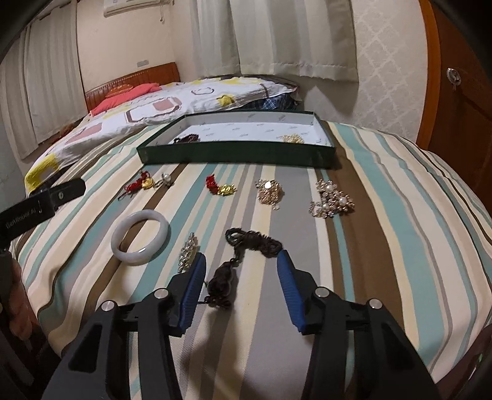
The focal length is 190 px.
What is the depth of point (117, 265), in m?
0.15
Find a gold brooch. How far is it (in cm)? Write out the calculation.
Position in the image: (270, 191)
Edge pixels: (263, 204), (272, 179)
Size in pixels = √((272 − 263)² + (204 − 179)²) = 27 px
Real size ≈ 3.0 cm
Distance = focal length × real size ÷ size in pixels = 190 × 3.0 ÷ 27 = 21.1 cm
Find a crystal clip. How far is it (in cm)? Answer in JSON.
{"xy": [188, 255], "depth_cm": 15.1}
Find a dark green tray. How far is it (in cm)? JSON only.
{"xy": [234, 154], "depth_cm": 26.5}
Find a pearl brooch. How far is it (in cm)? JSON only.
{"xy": [332, 200], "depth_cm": 17.9}
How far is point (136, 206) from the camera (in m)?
0.22
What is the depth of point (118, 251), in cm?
15.8
